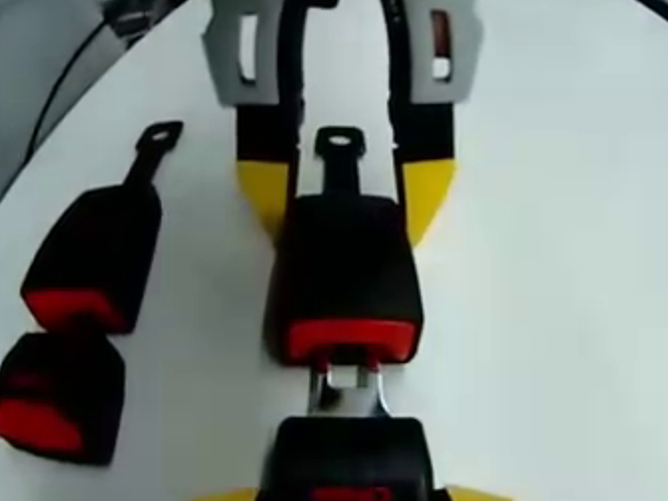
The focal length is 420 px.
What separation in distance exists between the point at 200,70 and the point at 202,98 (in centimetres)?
5.2

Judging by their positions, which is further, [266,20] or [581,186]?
[581,186]

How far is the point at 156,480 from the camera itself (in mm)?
125

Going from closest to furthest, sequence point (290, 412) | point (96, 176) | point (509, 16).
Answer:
point (290, 412), point (96, 176), point (509, 16)

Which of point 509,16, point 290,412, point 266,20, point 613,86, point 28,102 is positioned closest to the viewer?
point 266,20

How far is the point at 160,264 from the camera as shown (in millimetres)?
186

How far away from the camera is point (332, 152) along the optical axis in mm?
229

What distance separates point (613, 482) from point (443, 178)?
141 mm

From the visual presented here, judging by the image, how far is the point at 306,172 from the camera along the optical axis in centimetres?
23.0

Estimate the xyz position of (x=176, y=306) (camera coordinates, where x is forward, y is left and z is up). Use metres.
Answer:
(0.172, 0.068, -0.023)

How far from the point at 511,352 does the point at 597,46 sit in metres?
0.535

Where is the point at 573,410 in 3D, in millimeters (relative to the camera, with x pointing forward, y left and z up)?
(145, -99, -63)

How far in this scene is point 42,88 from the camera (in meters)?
0.278

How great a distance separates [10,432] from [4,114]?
26.1 cm

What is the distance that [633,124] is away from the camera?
1.024 ft

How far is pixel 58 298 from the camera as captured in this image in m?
0.139

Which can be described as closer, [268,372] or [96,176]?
[268,372]

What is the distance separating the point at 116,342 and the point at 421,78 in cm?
15.7

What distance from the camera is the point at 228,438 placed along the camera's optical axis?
137 millimetres

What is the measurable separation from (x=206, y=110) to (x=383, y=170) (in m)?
0.133

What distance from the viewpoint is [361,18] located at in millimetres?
404

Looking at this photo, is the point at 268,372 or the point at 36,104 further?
the point at 36,104

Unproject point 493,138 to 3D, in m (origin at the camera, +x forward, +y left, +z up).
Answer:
(0.263, -0.106, 0.077)
